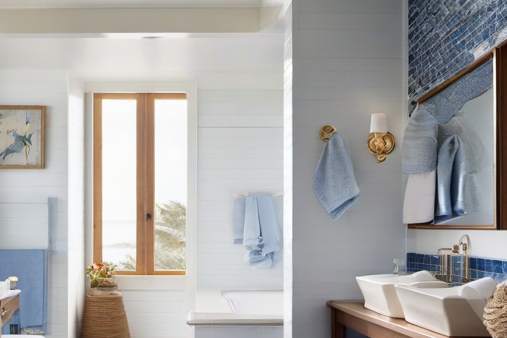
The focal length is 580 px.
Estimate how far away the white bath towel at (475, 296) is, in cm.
180.3
